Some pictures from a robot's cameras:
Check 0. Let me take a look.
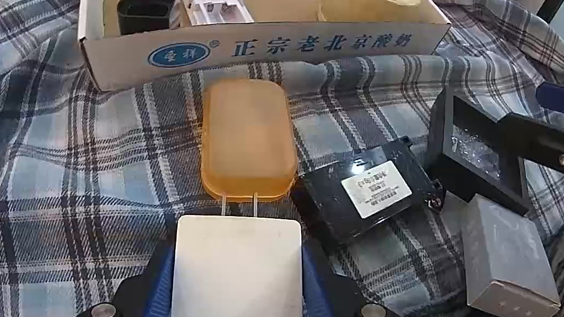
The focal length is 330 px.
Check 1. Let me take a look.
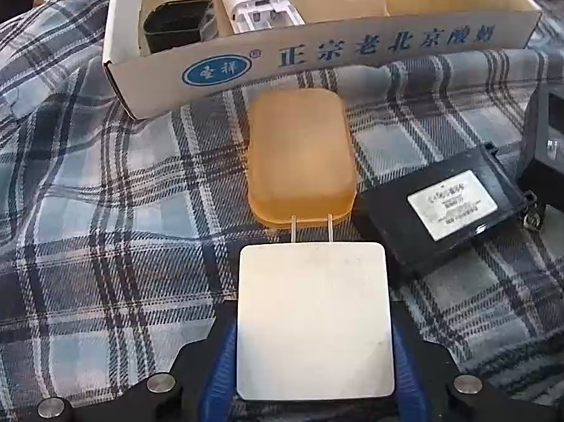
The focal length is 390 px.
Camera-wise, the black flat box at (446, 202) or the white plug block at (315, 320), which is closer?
the white plug block
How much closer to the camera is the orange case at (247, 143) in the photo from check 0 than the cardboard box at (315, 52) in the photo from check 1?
26 millimeters
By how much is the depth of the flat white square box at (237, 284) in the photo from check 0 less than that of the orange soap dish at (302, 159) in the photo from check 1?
34 millimeters
